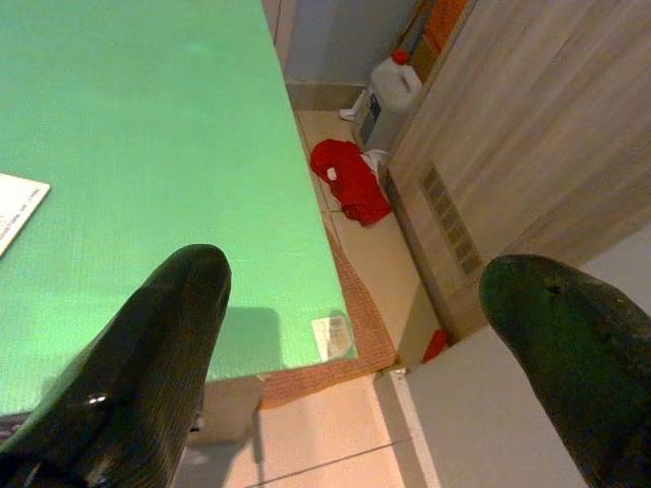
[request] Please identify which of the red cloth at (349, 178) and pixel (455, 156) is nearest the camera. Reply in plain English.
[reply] The closer one is pixel (455, 156).
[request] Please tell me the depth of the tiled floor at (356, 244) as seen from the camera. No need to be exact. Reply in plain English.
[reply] The tiled floor at (356, 244) sits about 96 centimeters away.
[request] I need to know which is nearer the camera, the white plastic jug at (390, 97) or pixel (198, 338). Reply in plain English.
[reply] Pixel (198, 338) is in front.
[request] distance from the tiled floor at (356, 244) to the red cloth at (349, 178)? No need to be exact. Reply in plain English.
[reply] The distance is about 16 centimeters.
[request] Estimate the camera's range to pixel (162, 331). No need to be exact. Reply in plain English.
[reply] That's 7 centimeters.
